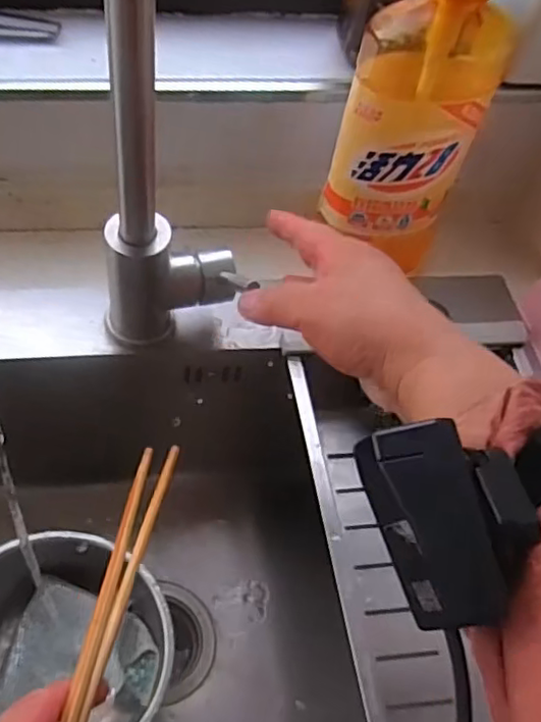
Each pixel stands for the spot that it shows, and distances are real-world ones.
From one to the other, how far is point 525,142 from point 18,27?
0.448m

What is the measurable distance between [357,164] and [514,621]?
1.152ft

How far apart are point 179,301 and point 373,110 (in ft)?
0.600

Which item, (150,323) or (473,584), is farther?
(150,323)

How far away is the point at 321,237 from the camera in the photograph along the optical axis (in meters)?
0.334

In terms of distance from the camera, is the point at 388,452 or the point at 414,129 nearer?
the point at 388,452

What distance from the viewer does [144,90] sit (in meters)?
0.334

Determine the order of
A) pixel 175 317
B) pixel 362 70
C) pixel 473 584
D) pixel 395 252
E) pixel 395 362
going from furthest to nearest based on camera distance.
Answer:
1. pixel 395 252
2. pixel 175 317
3. pixel 362 70
4. pixel 395 362
5. pixel 473 584

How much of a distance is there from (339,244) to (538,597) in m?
0.186

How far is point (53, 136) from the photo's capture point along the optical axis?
499mm

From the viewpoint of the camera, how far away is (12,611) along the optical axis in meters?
0.515

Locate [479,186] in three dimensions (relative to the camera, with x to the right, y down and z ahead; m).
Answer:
(0.197, -0.165, 0.649)

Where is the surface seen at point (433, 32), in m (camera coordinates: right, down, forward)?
(0.102, -0.210, 0.444)

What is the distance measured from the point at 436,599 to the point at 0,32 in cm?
52.3

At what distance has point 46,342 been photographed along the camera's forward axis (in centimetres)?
46.9

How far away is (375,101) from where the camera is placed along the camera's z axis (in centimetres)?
44.9

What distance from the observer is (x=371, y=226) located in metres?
0.510

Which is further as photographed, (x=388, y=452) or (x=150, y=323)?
(x=150, y=323)

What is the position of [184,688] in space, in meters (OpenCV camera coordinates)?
(-0.076, 0.292, 0.521)

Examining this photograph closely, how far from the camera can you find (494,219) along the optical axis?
2.111ft

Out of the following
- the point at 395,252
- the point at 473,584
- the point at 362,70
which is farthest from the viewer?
the point at 395,252

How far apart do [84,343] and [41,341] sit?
0.033 meters

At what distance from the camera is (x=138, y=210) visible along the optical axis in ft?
1.302
